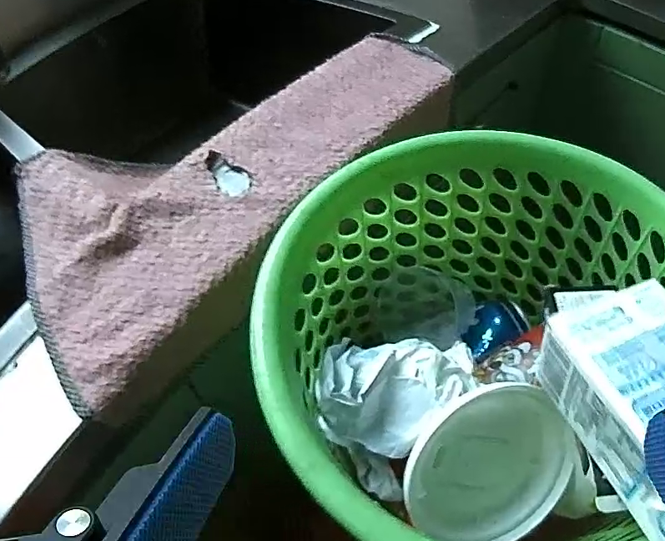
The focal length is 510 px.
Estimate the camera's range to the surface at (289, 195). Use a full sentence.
The estimated depth of the surface at (289, 195) from the camera is 32.0 cm.

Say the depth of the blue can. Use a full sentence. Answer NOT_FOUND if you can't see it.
The estimated depth of the blue can from the camera is 36.0 cm.

